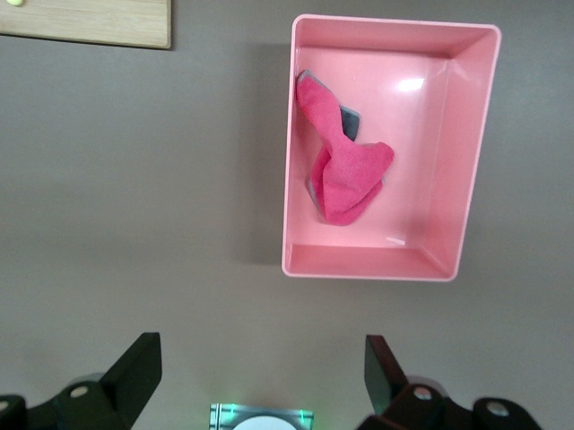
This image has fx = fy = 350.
1. what is distance of the spot at pixel (x=155, y=405) to the camera
Measure in millimetres. Return JSON.
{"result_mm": 638}
2. is the spot at pixel (x=533, y=47) nearer to camera compared to the spot at pixel (x=394, y=30)
Return JSON.
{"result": false}
3. Tell me: the spot at pixel (x=367, y=323) or the spot at pixel (x=74, y=24), which is nearer the camera? Return JSON.
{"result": "spot at pixel (x=74, y=24)"}
4. Q: distance between the spot at pixel (x=394, y=30) and the spot at pixel (x=533, y=47) (millimetres)? Return JSON.
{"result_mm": 231}
5. Tell me the distance between the camera and the spot at pixel (x=54, y=327). Measure in millimetres. Return JSON.
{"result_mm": 594}
6. Estimate depth: the spot at pixel (x=165, y=414). Measure in millimetres. Return JSON.
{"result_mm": 644}
7. Kindly provide the distance between the spot at pixel (x=155, y=405) and the spot at pixel (x=54, y=327). Measure in millimetres. Return JSON.
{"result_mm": 229}
